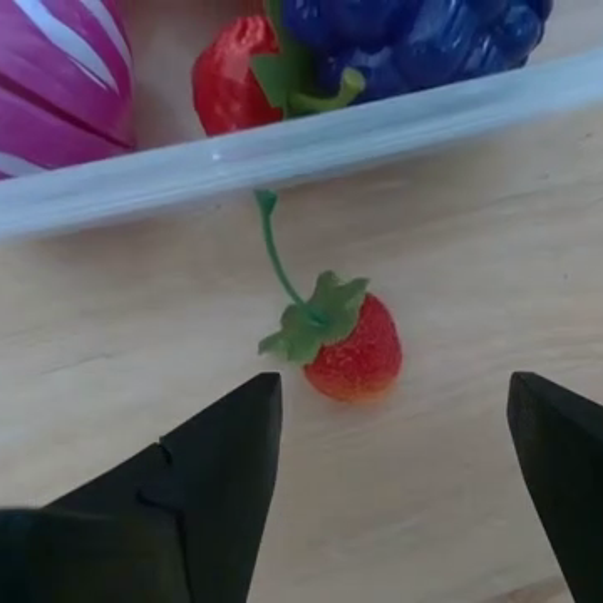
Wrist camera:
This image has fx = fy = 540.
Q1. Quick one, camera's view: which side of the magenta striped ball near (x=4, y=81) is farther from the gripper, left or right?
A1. left

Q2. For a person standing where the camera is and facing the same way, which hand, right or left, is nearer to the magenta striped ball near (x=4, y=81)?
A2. left

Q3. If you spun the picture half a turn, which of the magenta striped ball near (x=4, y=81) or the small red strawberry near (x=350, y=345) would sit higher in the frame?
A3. the small red strawberry

